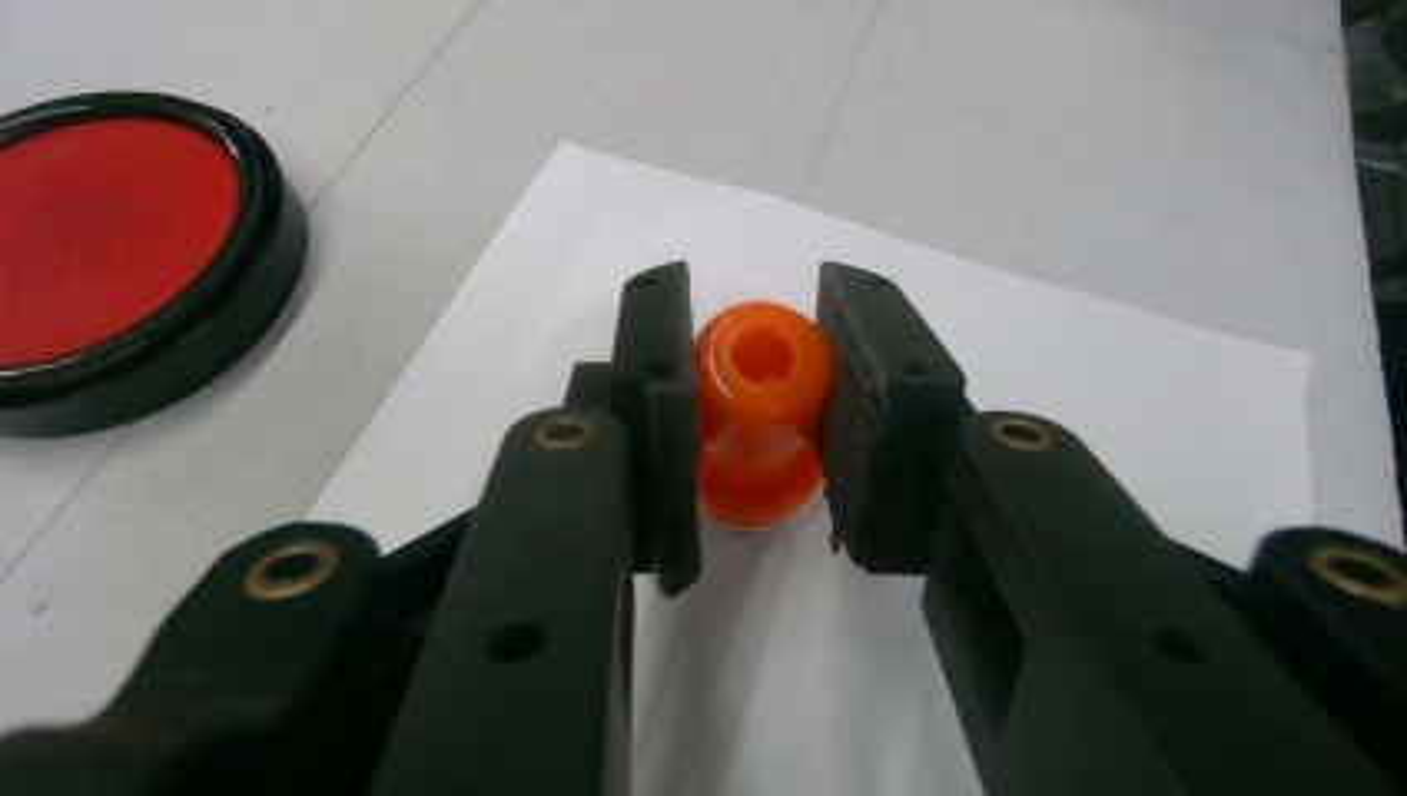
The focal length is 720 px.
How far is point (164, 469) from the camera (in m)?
0.115
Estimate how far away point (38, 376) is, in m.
0.109
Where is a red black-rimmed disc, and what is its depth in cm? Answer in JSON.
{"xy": [154, 223], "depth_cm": 12.4}
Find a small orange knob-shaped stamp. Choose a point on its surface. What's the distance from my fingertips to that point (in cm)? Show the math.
Where the fingertips would meet: at (735, 367), depth ≈ 10.8 cm
Small orange knob-shaped stamp: at (758, 349), depth ≈ 10.2 cm
Ahead = object depth - fingertip depth = 10.2 - 10.8 = -0.6 cm
Right of the fingertips ≈ 0.3 cm
Down from the fingertips ≈ -0.2 cm
Distance = sqrt(ahead^2 + right^2 + down^2) = sqrt((-0.6)^2 + 0.3^2 + (-0.2)^2) = 0.7 cm
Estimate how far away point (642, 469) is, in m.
0.080
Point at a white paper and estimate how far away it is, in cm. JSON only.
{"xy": [794, 704], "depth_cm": 10.0}
